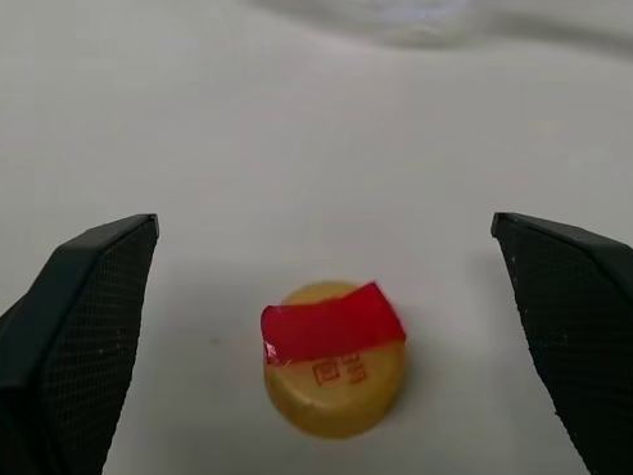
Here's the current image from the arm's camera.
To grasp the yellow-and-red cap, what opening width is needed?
approximately 0.030 m
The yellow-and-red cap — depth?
approximately 0.106 m
